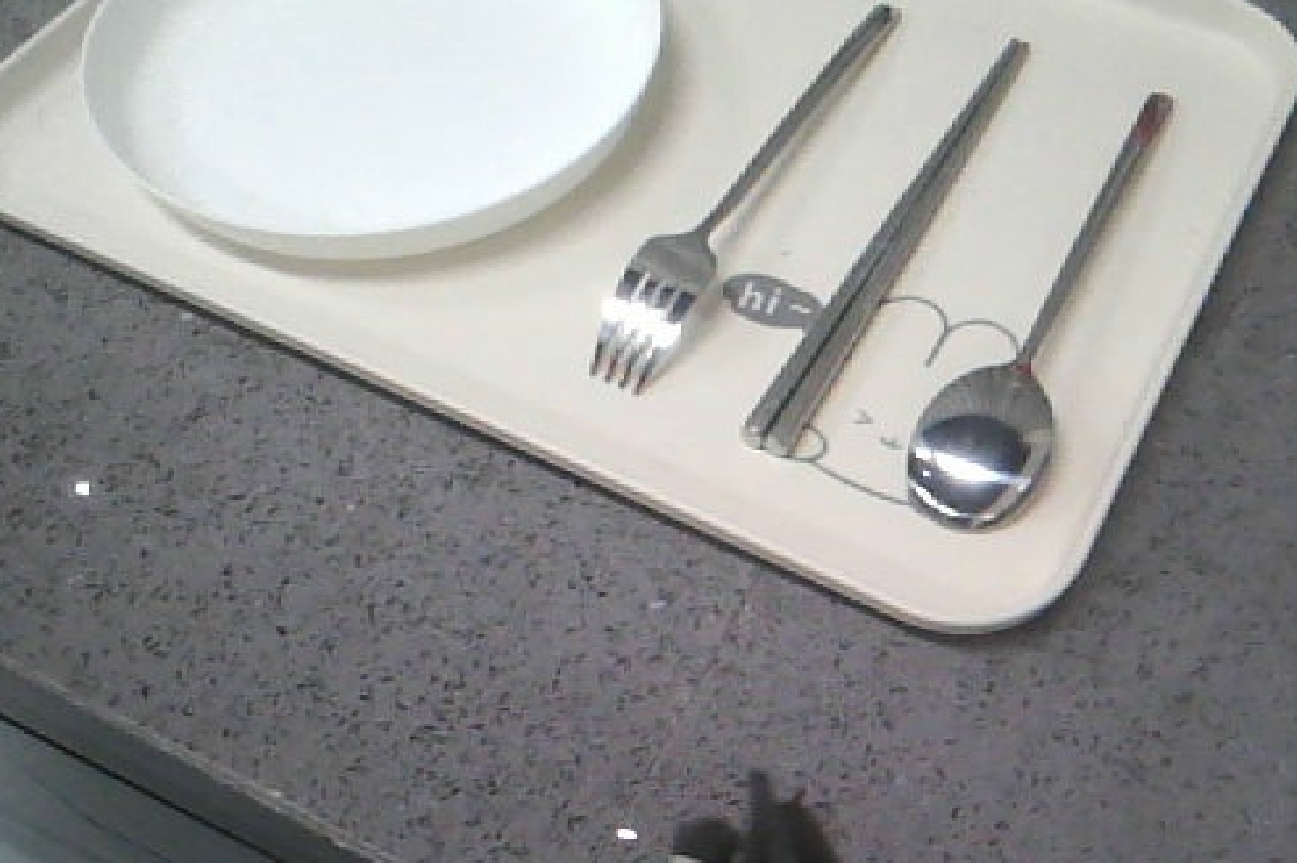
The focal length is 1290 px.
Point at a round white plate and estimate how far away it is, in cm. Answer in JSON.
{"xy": [374, 90], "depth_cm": 42.7}
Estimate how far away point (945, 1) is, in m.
0.456
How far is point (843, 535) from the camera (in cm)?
34.1
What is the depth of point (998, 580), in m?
0.334
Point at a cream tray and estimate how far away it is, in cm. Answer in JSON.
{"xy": [1158, 353], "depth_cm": 37.0}
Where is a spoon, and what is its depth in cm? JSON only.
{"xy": [1016, 390], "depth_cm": 35.0}
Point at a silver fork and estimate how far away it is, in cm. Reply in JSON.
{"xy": [701, 232], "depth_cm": 38.1}
